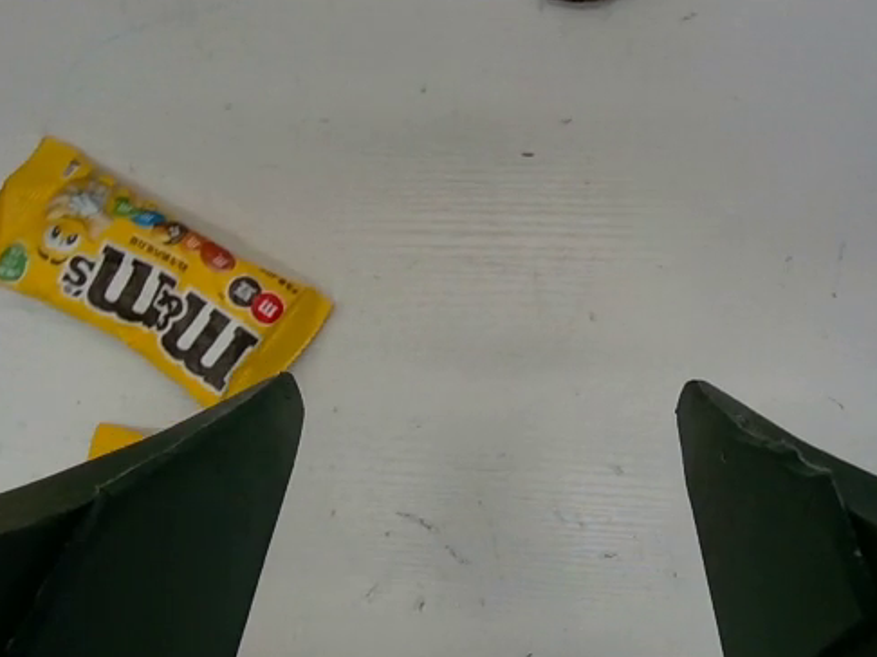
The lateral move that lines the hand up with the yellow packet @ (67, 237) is 16.9 centimeters to the left.
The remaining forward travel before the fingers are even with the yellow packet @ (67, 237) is 11.2 centimeters.
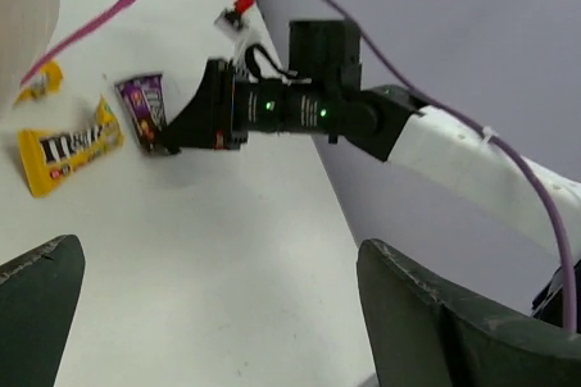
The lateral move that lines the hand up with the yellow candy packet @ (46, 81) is 19.0 centimeters to the left.
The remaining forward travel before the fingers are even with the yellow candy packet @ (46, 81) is 32.9 centimeters.
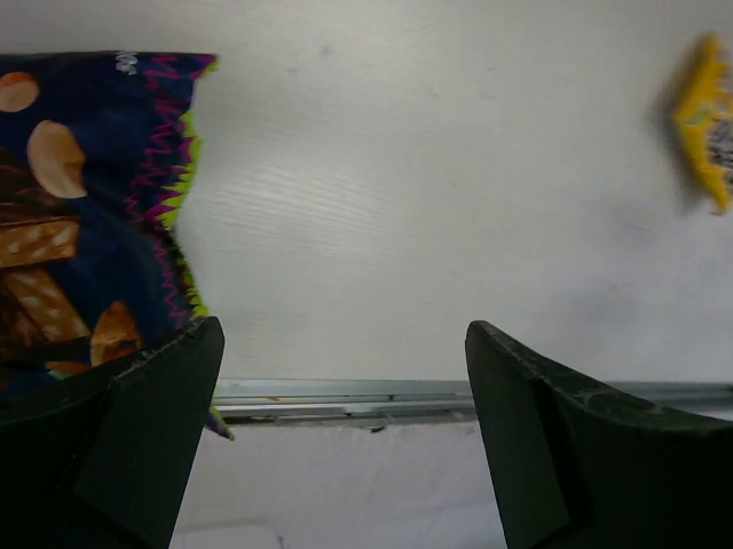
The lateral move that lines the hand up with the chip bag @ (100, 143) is 8.5 centimeters to the left.
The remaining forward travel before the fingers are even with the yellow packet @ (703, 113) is 20.2 centimeters.
